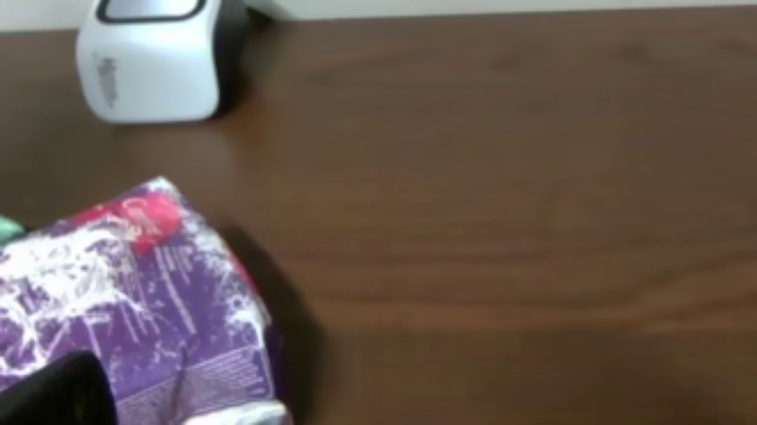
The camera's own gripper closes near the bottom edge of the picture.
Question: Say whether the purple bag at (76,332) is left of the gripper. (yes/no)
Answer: yes

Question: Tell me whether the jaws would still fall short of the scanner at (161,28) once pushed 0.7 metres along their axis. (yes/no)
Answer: no

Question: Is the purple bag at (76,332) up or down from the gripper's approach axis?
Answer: down

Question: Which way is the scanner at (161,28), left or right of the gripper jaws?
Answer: left

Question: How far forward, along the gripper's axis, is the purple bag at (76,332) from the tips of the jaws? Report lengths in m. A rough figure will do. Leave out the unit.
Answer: 0.12

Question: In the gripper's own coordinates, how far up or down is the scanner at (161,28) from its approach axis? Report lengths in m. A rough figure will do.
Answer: down: 0.06

